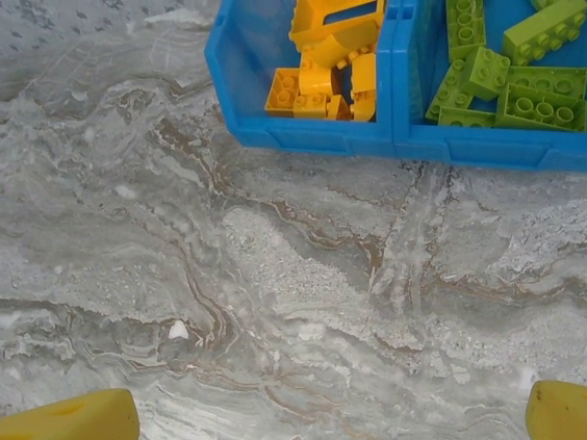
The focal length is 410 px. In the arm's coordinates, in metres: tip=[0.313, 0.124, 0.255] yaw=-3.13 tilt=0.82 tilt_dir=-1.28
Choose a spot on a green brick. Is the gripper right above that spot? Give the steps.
Green brick: at (524, 106)
Where the gripper would land: (421, 394)
Error right in the image ~ 0.103 m
Error up in the image ~ 0.213 m
Image right, in the arm's axes = (cos(yaw), sin(yaw)) = (cos(-3.13), sin(-3.13)) = (-1.000, -0.012)
Image up, in the arm's axes = (-sin(yaw), cos(yaw)) = (0.012, -1.000)
Move = error right * image right + error up * image up = 0.103 * (-1.000, -0.012) + 0.213 * (0.012, -1.000) = (-0.100, -0.214) m
Goal = tip + move = (0.313, 0.124) + (-0.100, -0.214) = (0.213, -0.090) m
Distance to move = sqrt((-0.100)**2 + (-0.214)**2) = 0.236 m
Lined up (within 0.02 m)? 0.236 >= 0.02, so no
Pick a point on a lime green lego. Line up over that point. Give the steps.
Lime green lego: at (465, 25)
Where the gripper would land: (421, 394)
Error right in the image ~ 0.072 m
Error up in the image ~ 0.311 m
Image right, in the arm's axes = (cos(yaw), sin(yaw)) = (cos(-3.13), sin(-3.13)) = (-1.000, -0.012)
Image up, in the arm's axes = (-sin(yaw), cos(yaw)) = (0.012, -1.000)
Move = error right * image right + error up * image up = 0.072 * (-1.000, -0.012) + 0.311 * (0.012, -1.000) = (-0.068, -0.312) m
Goal = tip + move = (0.313, 0.124) + (-0.068, -0.312) = (0.245, -0.188) m
Distance to move = sqrt((-0.068)**2 + (-0.312)**2) = 0.319 m
Lined up before the move (within 0.02 m)? 0.319 >= 0.02, so no
